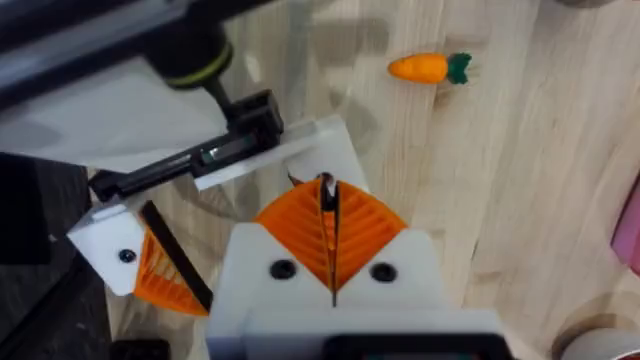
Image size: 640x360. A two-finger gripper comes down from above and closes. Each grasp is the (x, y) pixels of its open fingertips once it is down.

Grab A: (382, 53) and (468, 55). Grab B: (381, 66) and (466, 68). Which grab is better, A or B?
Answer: B

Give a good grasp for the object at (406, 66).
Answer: [[421, 92], [427, 41]]

